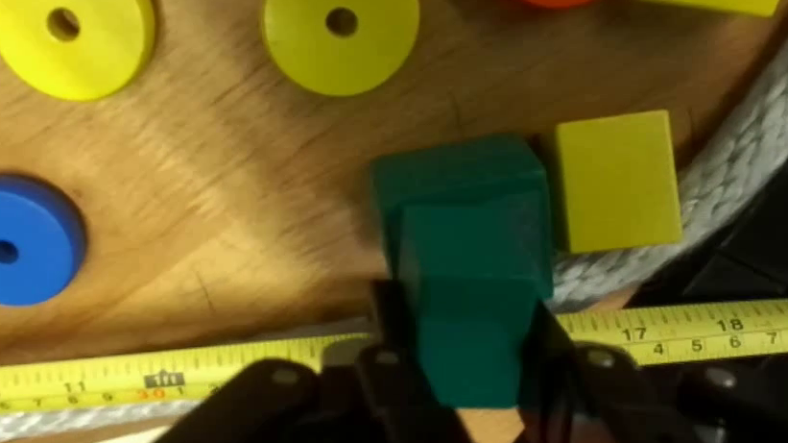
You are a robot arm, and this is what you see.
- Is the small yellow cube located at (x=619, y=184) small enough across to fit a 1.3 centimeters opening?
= No
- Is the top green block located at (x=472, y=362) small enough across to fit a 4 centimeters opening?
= Yes
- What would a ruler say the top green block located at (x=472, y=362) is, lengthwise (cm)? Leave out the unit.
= 4.4
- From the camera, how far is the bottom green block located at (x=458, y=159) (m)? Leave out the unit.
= 0.177
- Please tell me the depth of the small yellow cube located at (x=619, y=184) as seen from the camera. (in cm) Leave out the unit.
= 17.1
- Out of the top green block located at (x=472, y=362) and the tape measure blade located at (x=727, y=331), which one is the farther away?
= tape measure blade
